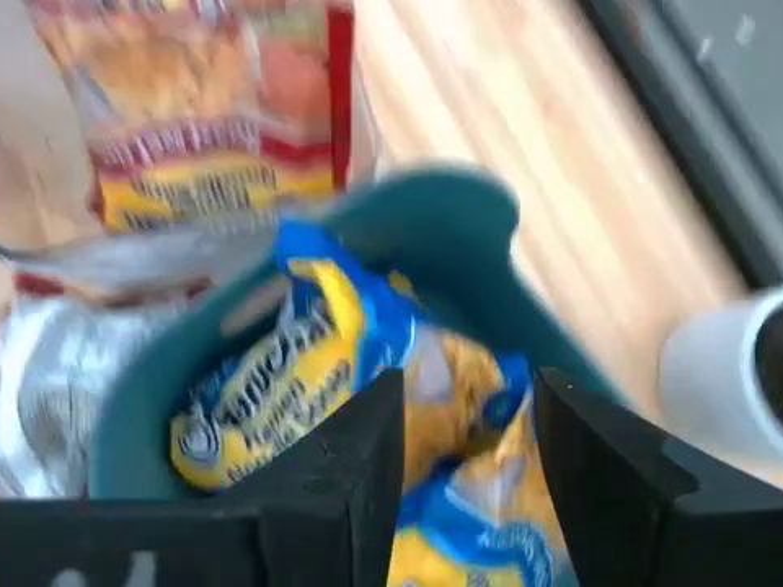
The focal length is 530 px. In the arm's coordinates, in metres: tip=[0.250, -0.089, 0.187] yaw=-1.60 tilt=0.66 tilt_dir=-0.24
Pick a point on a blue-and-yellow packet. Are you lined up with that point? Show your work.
Blue-and-yellow packet: pixel (283, 383)
Where the gripper would land if it went straight down: (387, 429)
Error right in the image ≈ -0.047 m
Error up in the image ≈ 0.010 m
Image right, in the arm's axes = (cos(yaw), sin(yaw)) = (cos(-1.60), sin(-1.60)) = (-0.029, -1.000)
Image up, in the arm's axes = (-sin(yaw), cos(yaw)) = (1.000, -0.029)
Move = error right * image right + error up * image up = -0.047 * (-0.029, -1.000) + 0.010 * (1.000, -0.029) = (0.011, 0.047) m
Target = tip + move = (0.250, -0.089) + (0.011, 0.047) = (0.261, -0.042) m
Length of the move = sqrt(0.011^2 + 0.047^2) = 0.048 m
Lined up (within 0.02 m)? 0.048 >= 0.02, so no
